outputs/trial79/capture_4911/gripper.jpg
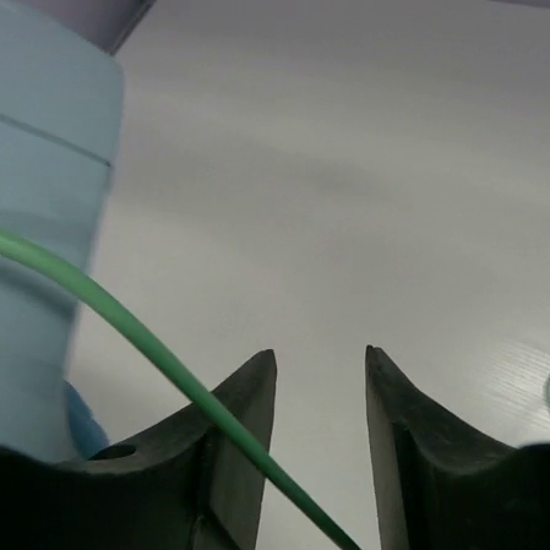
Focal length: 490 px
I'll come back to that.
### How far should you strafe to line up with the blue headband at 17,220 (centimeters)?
4.5 cm left

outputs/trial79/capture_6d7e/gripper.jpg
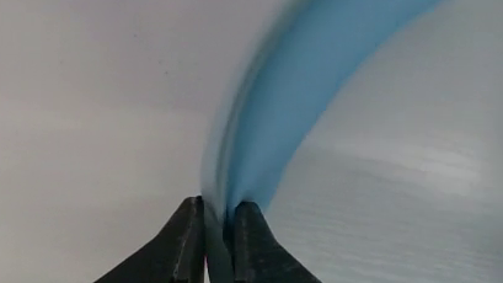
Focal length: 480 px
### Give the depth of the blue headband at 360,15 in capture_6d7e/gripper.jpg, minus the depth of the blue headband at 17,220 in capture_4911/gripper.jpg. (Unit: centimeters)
9.8 cm

